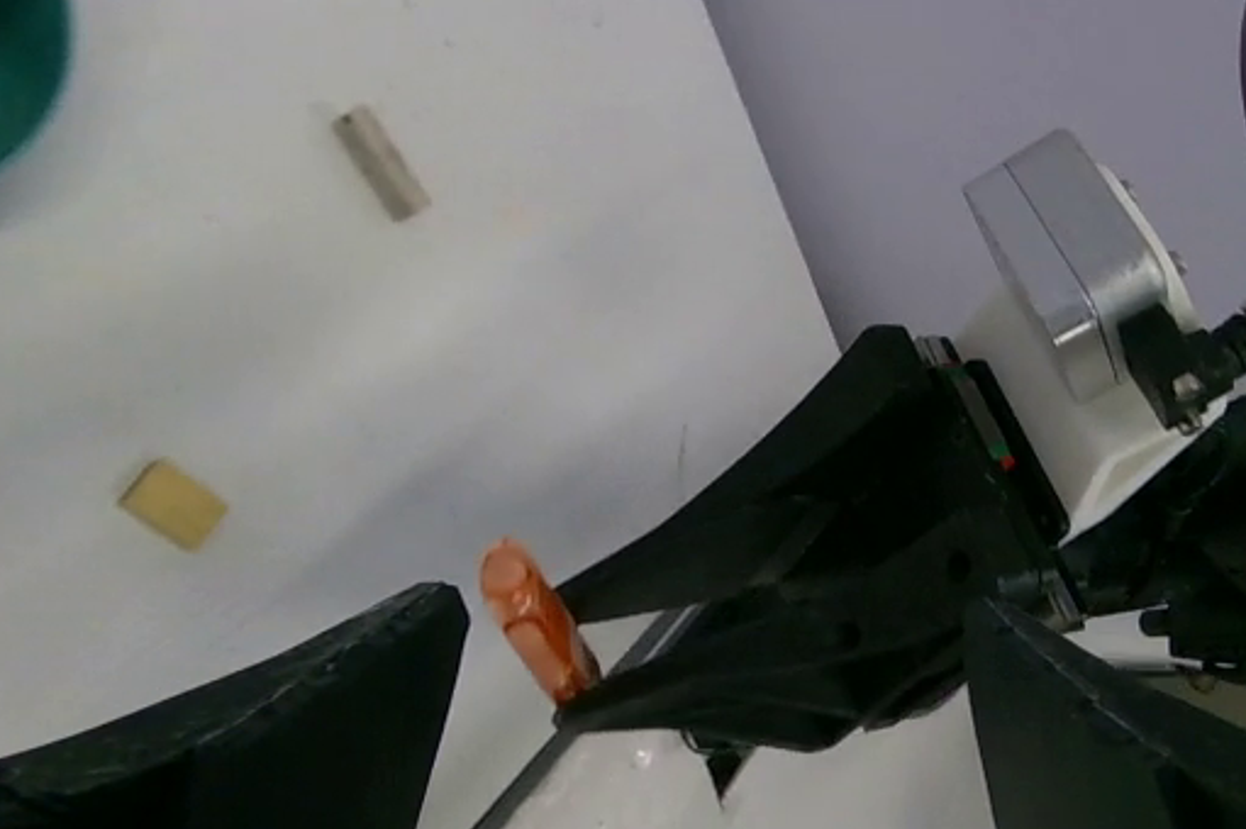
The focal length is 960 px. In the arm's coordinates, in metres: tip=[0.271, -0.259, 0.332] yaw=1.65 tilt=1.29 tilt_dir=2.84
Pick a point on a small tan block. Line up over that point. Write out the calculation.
Small tan block: pixel (169, 501)
Going straight down, the gripper lands at: (32, 661)
Offset right in the picture ≈ 0.034 m
Offset up in the picture ≈ 0.064 m
Picture right, in the arm's axes = (cos(yaw), sin(yaw)) = (cos(1.65), sin(1.65)) = (-0.079, 0.997)
Picture up, in the arm's axes = (-sin(yaw), cos(yaw)) = (-0.997, -0.079)
Move = offset right × picture right + offset up × picture up = 0.034 × (-0.079, 0.997) + 0.064 × (-0.997, -0.079) = (-0.066, 0.029) m
New position = tip + move = (0.271, -0.259) + (-0.066, 0.029) = (0.205, -0.230) m
Distance to move = √((-0.066)² + 0.029²) = 0.072 m
Already lined up (within 0.02 m)? 0.072 ≥ 0.02, so no
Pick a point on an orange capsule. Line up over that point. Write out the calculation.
Orange capsule: pixel (527, 605)
Going straight down, the gripper lands at: (32, 661)
Offset right in the picture ≈ 0.026 m
Offset up in the picture ≈ 0.008 m
Picture right, in the arm's axes = (cos(yaw), sin(yaw)) = (cos(1.65), sin(1.65)) = (-0.079, 0.997)
Picture up, in the arm's axes = (-sin(yaw), cos(yaw)) = (-0.997, -0.079)
Move = offset right × picture right + offset up × picture up = 0.026 × (-0.079, 0.997) + 0.008 × (-0.997, -0.079) = (-0.010, 0.025) m
New position = tip + move = (0.271, -0.259) + (-0.010, 0.025) = (0.261, -0.234) m
Distance to move = √((-0.010)² + 0.025²) = 0.027 m
Already lined up (within 0.02 m)? 0.027 ≥ 0.02, so no
